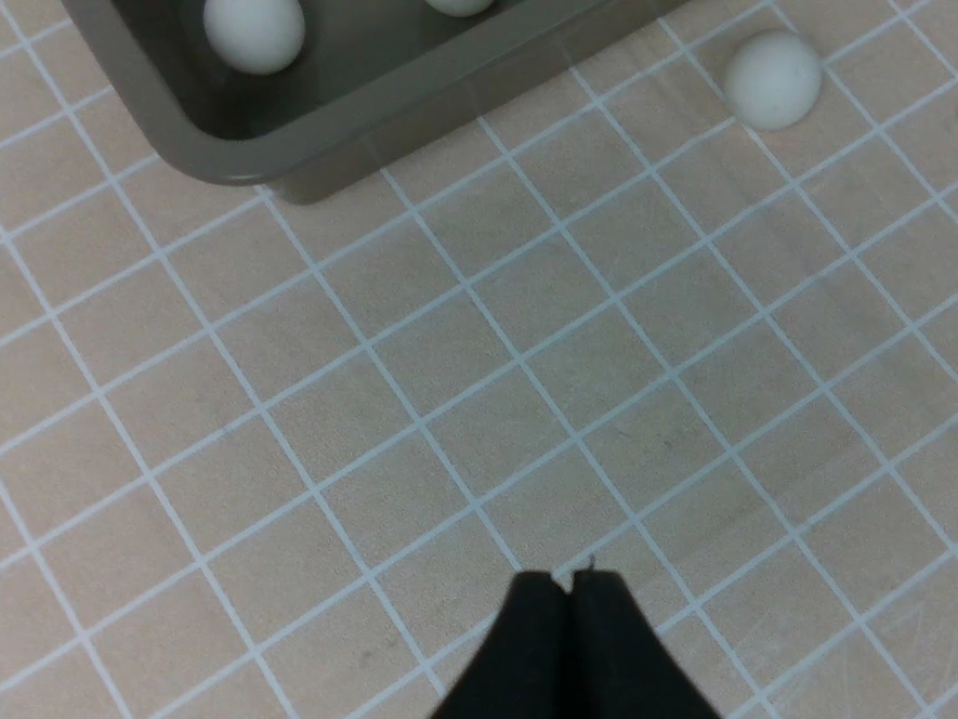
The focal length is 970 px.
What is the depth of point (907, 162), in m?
0.43
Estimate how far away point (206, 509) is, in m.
0.37
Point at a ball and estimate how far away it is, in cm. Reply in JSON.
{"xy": [774, 66], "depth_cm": 39.6}
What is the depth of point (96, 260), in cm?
39.5
